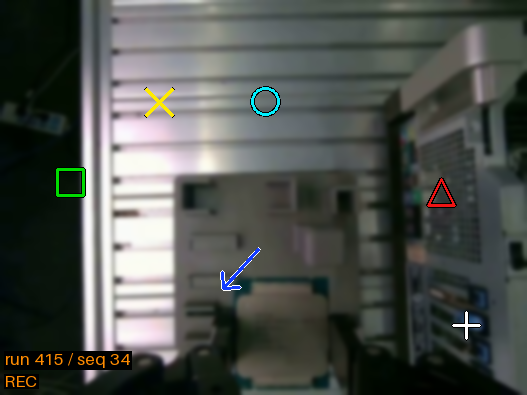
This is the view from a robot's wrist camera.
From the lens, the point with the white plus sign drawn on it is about 259 mm away.
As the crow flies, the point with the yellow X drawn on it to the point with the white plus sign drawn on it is 387 mm.
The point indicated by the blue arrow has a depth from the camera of 378 mm.
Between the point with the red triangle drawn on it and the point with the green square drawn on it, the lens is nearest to the point with the red triangle drawn on it.
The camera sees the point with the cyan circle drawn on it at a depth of 397 mm.
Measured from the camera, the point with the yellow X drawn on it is 394 mm away.
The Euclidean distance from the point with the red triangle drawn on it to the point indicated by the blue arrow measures 251 mm.
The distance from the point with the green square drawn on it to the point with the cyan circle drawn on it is 1070 mm.
